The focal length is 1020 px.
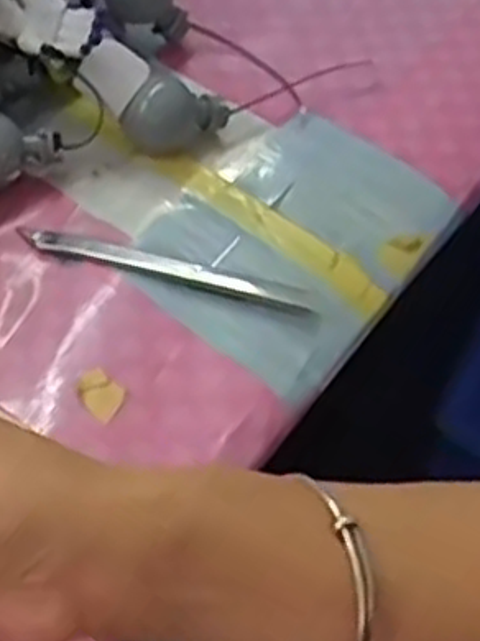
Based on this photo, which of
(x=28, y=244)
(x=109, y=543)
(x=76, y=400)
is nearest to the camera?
(x=109, y=543)

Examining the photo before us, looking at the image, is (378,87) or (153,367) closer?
(153,367)

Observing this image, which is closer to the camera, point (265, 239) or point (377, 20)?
point (265, 239)

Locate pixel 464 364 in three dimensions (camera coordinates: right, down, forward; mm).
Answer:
(270, 52, 1257)

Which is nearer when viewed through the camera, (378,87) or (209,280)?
(209,280)

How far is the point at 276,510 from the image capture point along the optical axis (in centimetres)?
30.7

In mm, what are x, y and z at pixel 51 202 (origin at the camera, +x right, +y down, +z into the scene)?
(-87, -54, 467)

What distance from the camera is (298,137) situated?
1.642 ft

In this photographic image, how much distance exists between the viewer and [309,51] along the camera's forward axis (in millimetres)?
543

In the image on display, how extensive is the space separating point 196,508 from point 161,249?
0.186 m

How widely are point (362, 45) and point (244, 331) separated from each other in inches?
7.84

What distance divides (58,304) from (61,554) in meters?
0.178

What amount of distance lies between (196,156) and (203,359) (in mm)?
110

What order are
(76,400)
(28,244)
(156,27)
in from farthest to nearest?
(156,27) → (28,244) → (76,400)

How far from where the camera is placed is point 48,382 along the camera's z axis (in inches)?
16.24

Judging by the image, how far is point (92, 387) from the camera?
0.412 meters

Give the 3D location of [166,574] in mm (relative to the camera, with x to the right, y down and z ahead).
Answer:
(-21, 71, 288)

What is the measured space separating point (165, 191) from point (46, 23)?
93 mm

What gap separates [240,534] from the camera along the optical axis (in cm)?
29.9

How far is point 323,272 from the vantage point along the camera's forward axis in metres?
0.462

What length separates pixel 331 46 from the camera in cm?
54.8

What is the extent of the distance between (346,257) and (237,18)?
182 mm

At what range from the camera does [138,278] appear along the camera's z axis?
0.445 m
